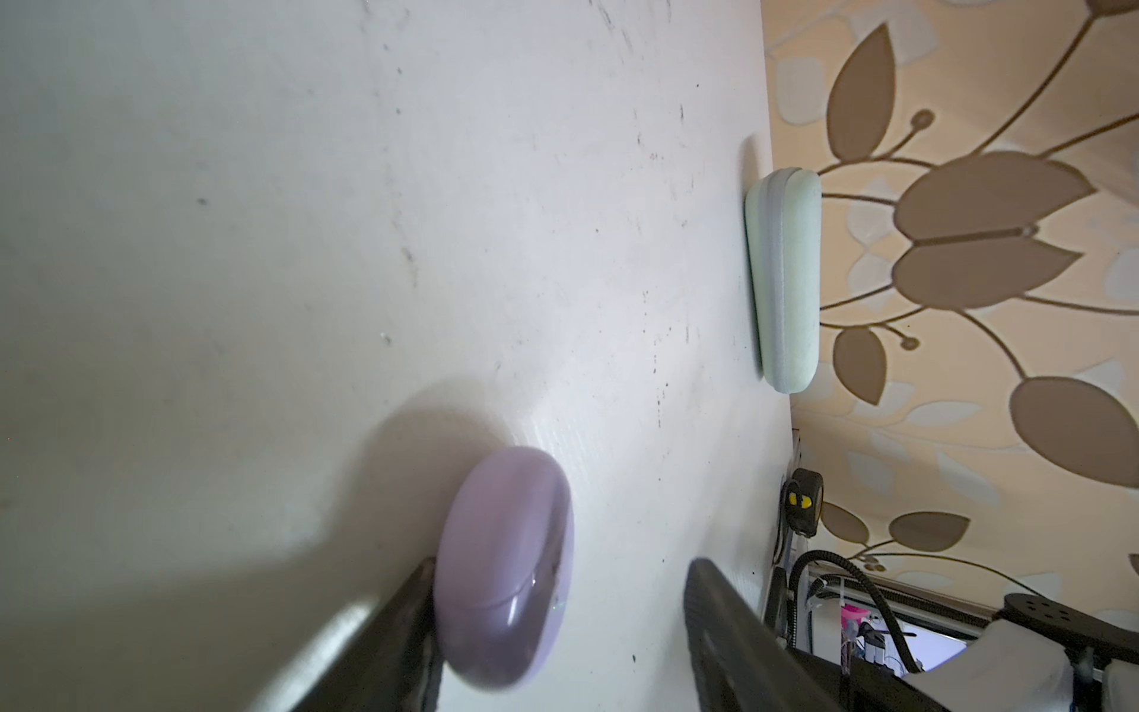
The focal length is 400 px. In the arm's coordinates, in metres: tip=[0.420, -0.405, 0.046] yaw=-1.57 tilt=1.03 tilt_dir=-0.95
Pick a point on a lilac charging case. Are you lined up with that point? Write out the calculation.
Lilac charging case: at (504, 559)
Spot straight below the gripper: (564, 584)
Gap right in the picture ≈ -0.020 m
Gap up in the picture ≈ 0.012 m
Picture right, in the arm's axes = (cos(yaw), sin(yaw)) = (cos(-1.57), sin(-1.57)) = (0.001, -1.000)
Picture up, in the arm's axes = (-sin(yaw), cos(yaw)) = (1.000, 0.001)
Move = gap right · picture right + gap up · picture up = -0.020 · (0.001, -1.000) + 0.012 · (1.000, 0.001) = (0.012, 0.020) m
Target = tip + move = (0.420, -0.405) + (0.012, 0.020) = (0.432, -0.385) m
Distance to move = √(0.012² + 0.020²) = 0.023 m
Lined up (within 0.02 m)? 0.023 ≥ 0.02, so no
